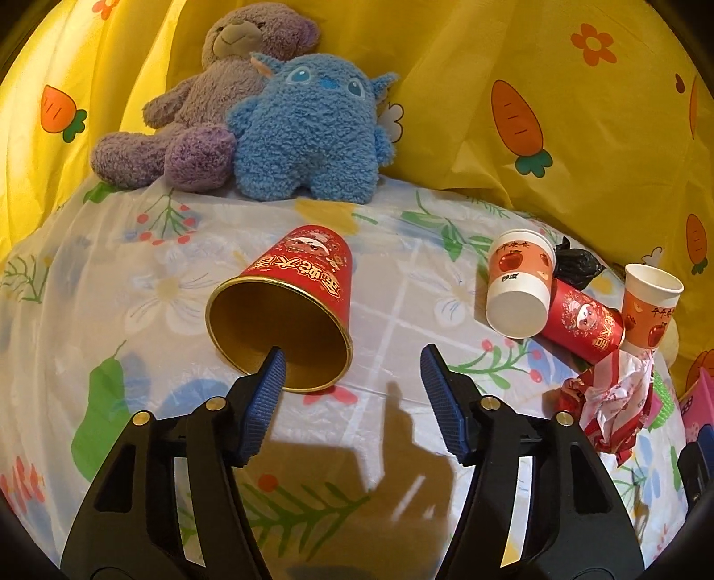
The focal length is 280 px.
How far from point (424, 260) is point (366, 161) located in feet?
0.419

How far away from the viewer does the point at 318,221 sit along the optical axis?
24.8cm

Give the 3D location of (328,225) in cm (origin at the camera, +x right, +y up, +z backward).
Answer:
(-2.3, 5.4, -24.9)

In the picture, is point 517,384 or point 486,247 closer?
point 517,384

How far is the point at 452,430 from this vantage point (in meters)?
0.074

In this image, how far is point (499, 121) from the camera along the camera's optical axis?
0.312 metres

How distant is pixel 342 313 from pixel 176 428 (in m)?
0.080

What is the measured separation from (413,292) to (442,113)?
222 millimetres

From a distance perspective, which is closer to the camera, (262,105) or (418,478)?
(418,478)

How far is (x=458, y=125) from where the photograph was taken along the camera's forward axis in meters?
0.266

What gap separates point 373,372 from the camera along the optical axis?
0.518 ft

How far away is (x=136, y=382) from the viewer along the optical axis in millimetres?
112

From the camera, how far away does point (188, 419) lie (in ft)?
0.210

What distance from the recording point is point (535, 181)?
0.349 meters

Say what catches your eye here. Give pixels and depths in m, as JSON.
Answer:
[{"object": "tablecloth", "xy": [392, 285], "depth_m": 0.220}]

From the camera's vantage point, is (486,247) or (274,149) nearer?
(274,149)

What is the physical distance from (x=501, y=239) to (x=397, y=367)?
0.510ft

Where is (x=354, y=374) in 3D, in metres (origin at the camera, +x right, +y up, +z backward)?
(0.000, -0.053, -0.155)
